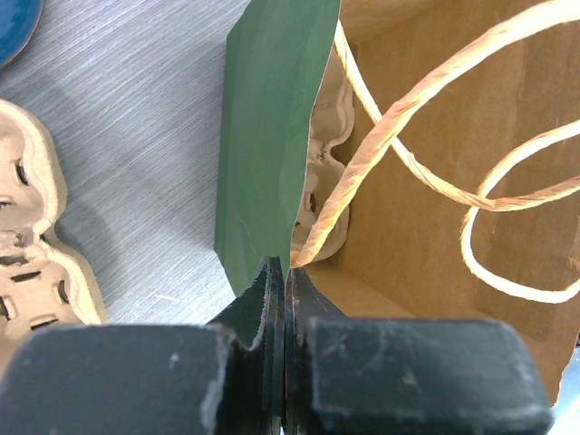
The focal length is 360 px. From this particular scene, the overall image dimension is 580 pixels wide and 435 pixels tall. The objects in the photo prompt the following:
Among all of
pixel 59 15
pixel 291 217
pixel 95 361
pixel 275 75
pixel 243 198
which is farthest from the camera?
pixel 59 15

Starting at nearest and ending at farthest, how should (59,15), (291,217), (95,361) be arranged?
(95,361) < (291,217) < (59,15)

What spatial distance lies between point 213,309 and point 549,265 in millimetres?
299

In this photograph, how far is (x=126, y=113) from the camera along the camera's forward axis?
324 mm

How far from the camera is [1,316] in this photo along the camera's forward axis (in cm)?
28.5

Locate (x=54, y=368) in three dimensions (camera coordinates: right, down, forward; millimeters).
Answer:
(-21, 13, 31)

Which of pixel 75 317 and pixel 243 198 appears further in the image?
pixel 75 317

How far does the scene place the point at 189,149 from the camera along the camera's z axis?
1.132ft

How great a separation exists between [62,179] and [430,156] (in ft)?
0.893

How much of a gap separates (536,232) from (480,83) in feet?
0.314

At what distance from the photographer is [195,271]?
0.361m

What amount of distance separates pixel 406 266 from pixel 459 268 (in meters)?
0.049

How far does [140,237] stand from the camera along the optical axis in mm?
340

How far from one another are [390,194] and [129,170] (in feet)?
0.773

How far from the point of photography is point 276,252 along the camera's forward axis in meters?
0.148

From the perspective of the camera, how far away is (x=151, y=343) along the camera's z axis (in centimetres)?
3.2

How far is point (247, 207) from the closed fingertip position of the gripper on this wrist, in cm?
7.0

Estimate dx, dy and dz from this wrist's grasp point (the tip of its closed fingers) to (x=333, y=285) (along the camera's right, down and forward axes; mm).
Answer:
(39, 37, 148)

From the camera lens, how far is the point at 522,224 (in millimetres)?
173

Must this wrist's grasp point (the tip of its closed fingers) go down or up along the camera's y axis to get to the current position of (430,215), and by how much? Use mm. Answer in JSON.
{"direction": "up", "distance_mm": 21}

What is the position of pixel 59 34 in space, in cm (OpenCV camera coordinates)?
(-19.7, -15.7, 30.0)

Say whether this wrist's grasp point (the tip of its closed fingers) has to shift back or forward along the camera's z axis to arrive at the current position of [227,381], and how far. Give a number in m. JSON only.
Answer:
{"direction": "back", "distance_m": 0.114}

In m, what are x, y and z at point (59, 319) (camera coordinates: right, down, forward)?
(-0.199, 0.086, 0.303)

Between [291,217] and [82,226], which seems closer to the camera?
[291,217]

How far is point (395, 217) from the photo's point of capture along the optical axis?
267mm

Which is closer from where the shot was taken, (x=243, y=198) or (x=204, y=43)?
(x=243, y=198)
